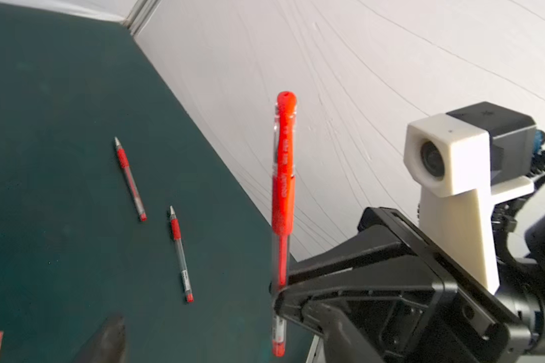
So is the outermost pen at <120, 152> left of the fingers, or right of them?
Answer:
Left
how much further does the gripper need to advance to be level with the outermost pen at <120, 152>
Give it in mm. No need to be exact.
Answer:
About 381 mm
